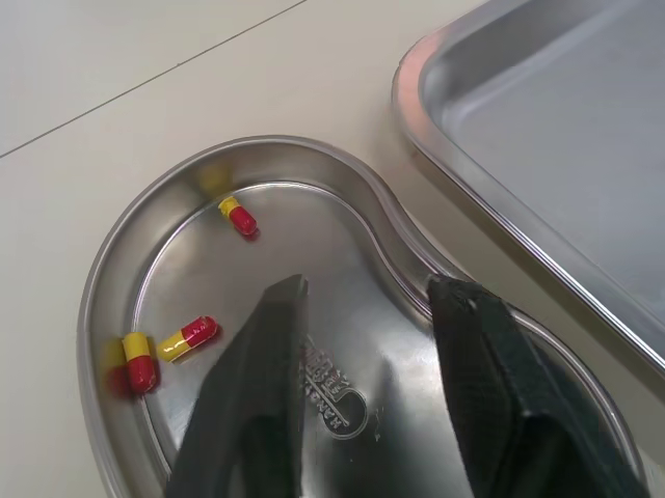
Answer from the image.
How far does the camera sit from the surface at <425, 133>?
5.7 in.
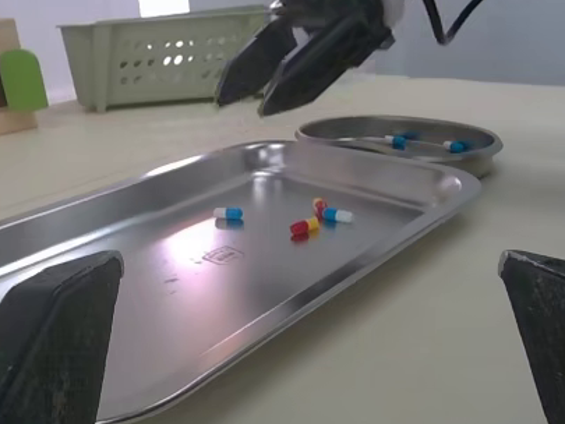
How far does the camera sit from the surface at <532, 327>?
3.7 in.
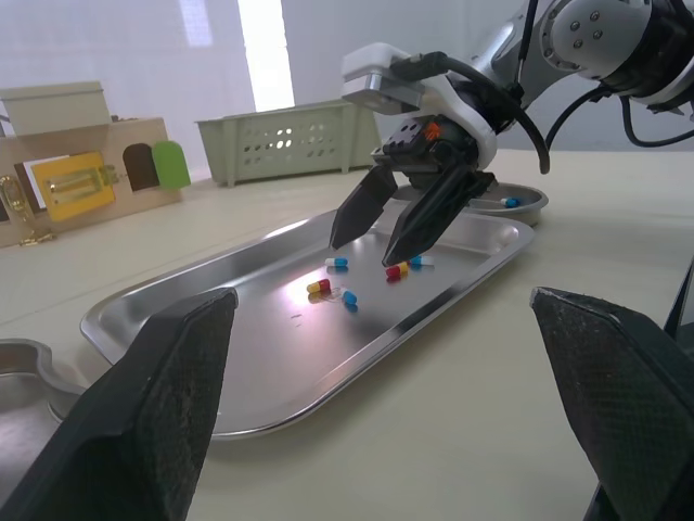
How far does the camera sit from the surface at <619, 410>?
2.8 in.
